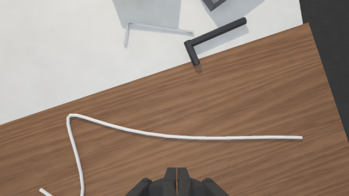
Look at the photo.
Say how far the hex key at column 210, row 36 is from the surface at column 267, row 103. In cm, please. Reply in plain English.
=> Somewhere around 10.5 centimeters.
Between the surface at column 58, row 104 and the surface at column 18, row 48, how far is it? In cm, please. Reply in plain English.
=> roughly 8.3 centimeters
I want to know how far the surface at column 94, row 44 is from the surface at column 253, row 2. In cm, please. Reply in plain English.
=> Around 19.6 centimeters, point to point.
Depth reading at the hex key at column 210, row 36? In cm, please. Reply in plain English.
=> Close to 22.3 centimeters.
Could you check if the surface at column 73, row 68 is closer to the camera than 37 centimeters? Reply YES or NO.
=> YES
